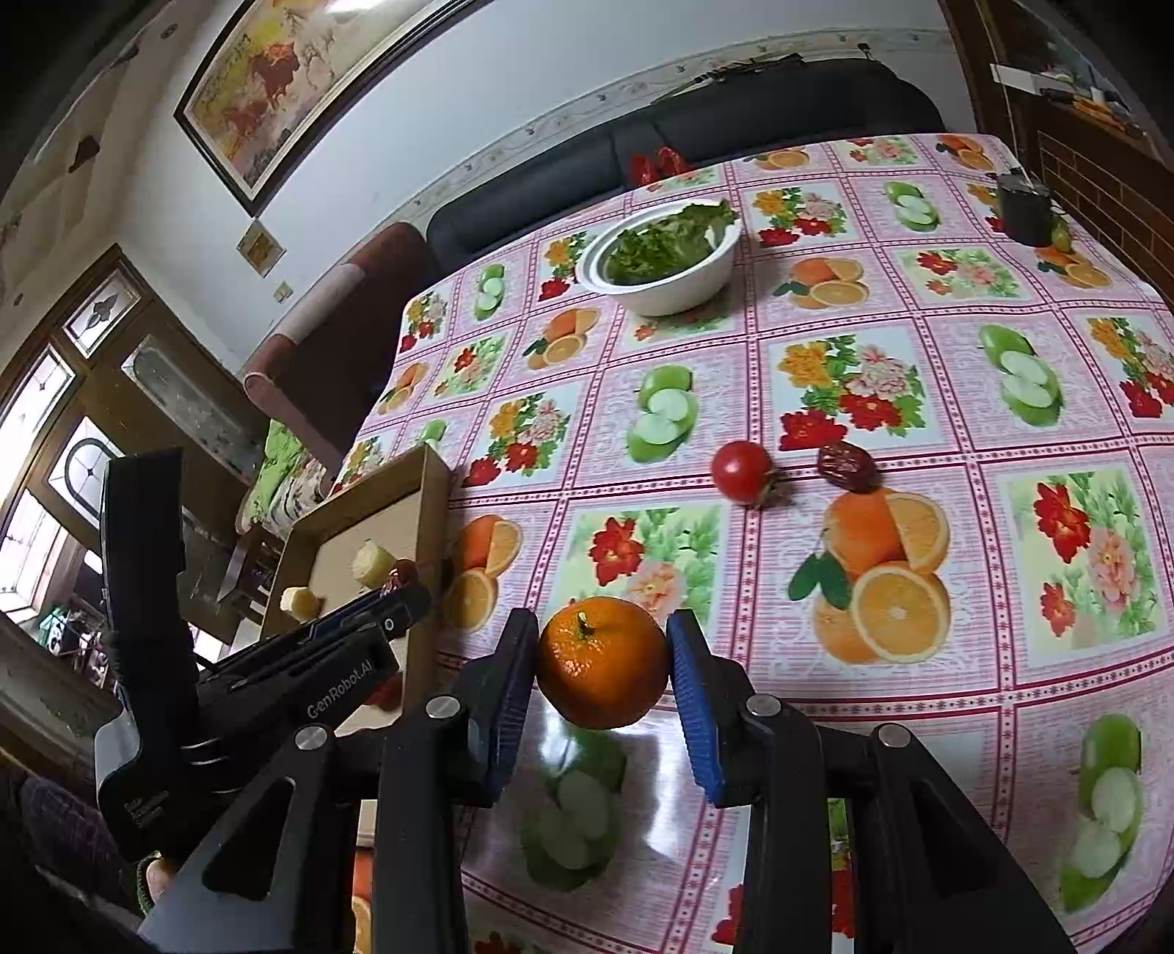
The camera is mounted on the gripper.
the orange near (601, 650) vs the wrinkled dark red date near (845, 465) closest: The orange
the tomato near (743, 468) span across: 1.3 in
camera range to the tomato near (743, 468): 8.4 in
